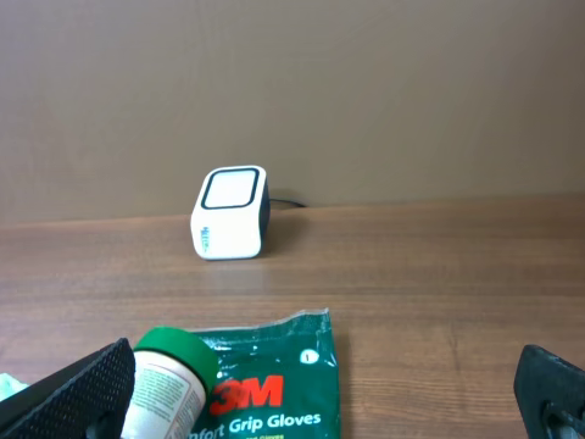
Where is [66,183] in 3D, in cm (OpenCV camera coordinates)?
(-37.9, -6.1, 69.6)

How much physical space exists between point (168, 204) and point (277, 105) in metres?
0.26

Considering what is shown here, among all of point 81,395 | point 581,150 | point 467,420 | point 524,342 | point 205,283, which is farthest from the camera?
point 581,150

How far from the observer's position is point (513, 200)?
22.39 inches

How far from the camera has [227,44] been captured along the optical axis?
552mm

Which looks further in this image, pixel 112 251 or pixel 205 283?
pixel 112 251

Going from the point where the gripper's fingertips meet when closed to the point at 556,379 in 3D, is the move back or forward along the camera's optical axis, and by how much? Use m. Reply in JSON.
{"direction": "back", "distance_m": 0.020}

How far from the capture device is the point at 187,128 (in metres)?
0.62

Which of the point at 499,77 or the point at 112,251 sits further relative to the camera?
the point at 112,251

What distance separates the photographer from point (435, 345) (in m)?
0.34

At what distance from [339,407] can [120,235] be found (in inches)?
18.83

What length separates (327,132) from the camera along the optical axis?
1.923 feet

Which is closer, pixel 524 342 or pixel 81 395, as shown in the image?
pixel 81 395

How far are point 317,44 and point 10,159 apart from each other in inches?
21.33

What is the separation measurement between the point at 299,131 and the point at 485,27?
285 millimetres

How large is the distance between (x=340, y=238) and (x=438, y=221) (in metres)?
0.14

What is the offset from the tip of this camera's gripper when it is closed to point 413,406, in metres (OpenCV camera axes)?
(0.083, 0.106, 0.194)

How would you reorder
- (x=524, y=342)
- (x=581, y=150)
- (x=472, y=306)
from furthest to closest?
(x=581, y=150)
(x=472, y=306)
(x=524, y=342)

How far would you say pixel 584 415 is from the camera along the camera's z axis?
0.07m

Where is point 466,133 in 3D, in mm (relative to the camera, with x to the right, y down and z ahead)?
(252, -125, 553)

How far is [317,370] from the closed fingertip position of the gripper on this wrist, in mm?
242

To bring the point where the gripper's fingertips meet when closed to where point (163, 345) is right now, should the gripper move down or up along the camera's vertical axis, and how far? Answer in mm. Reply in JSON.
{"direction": "down", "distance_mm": 54}

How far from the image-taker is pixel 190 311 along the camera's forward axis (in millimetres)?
435

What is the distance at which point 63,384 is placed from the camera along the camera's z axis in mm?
75

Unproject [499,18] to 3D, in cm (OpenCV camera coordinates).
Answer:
(26.4, -25.7, 48.1)

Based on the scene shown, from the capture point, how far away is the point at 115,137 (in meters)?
0.64

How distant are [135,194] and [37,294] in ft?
0.74
